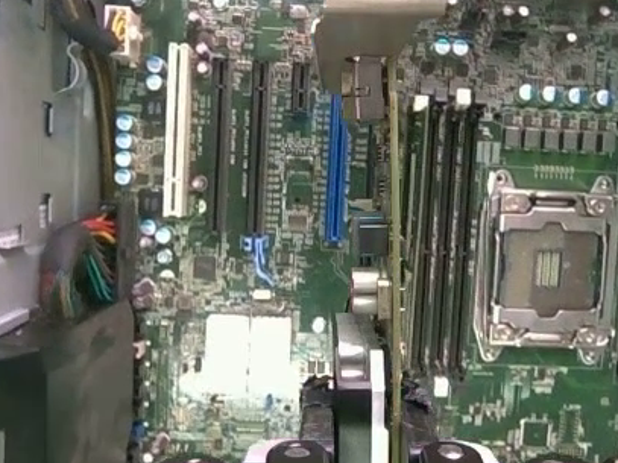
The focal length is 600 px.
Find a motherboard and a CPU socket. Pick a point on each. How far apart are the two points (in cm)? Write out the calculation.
Motherboard: at (564, 108), depth ≈ 31.5 cm
CPU socket: at (545, 242), depth ≈ 31.8 cm
Gap in the image plane ≈ 7.1 cm
Depth gap = 31.8 - 31.5 = 0.3 cm
Straight-line distance = √(gap in the image plane² + depth gap²) = √(7.1² + 0.3²) = 7.1 cm
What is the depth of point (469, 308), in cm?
32.1
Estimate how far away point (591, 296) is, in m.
0.32
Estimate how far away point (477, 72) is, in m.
0.31
